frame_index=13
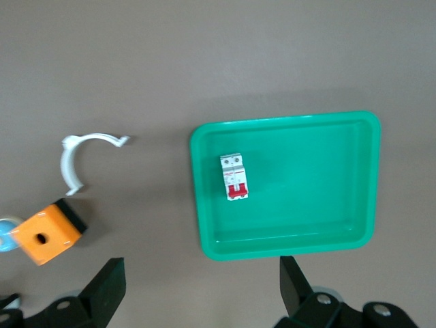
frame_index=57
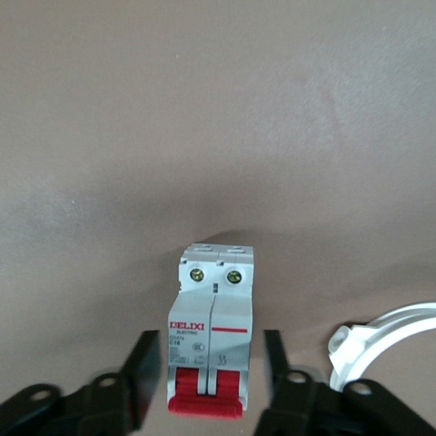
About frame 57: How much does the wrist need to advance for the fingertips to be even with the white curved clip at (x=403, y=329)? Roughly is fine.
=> roughly 0.03 metres
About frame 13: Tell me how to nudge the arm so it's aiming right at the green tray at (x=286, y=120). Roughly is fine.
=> right by 0.13 metres and up by 0.10 metres
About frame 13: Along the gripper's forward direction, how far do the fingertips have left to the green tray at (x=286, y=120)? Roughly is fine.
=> roughly 0.30 metres
